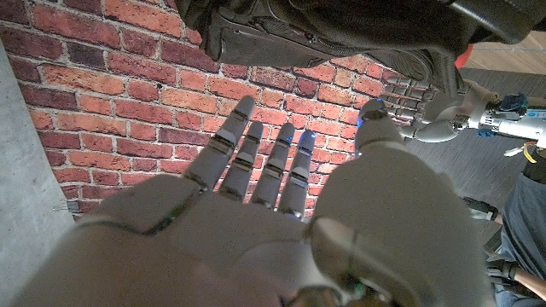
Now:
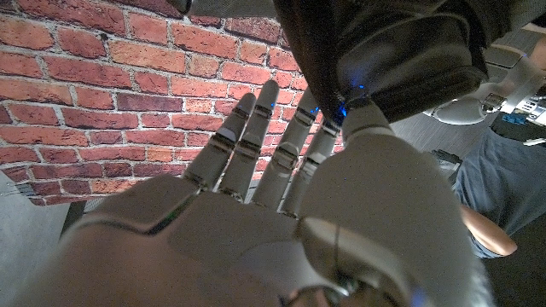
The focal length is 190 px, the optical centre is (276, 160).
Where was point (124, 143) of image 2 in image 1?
[157, 171]
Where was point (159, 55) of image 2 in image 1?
[196, 99]
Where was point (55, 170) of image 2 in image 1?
[99, 190]
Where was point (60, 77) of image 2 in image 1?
[122, 114]
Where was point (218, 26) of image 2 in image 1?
[245, 78]
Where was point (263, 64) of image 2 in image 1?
[280, 108]
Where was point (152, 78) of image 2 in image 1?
[189, 116]
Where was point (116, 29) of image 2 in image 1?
[169, 80]
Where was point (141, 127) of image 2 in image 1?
[173, 158]
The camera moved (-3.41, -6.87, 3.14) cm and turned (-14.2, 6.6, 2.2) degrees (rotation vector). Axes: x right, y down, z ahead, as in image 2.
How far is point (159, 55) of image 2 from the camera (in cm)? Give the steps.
In image 1: (196, 99)
Lens distortion: small, but non-square pixels can throw off triangulation
Depth by eye ~ 55.9 cm
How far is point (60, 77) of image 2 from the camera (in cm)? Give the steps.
In image 1: (122, 114)
Lens distortion: small, but non-square pixels can throw off triangulation
Depth by eye ~ 51.5 cm
